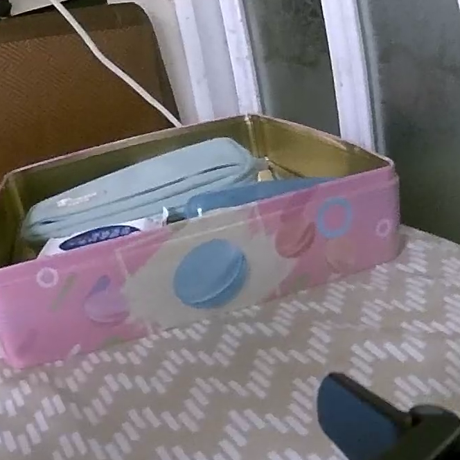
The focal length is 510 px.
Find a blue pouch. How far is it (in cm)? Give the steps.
Location: (163, 181)
Opposite edges: (22, 237), (252, 155)
Size in the image = sqrt((252 - 22)^2 + (237 - 155)^2) = 244 px
True size ≈ 21.0 cm
Depth = focal length * true size / size in the image = 510 * 21.0 / 244 = 43.9 cm
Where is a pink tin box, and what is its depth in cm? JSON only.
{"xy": [89, 297], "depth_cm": 29.6}
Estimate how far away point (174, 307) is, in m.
0.308
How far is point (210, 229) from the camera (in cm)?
29.6
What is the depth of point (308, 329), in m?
0.274
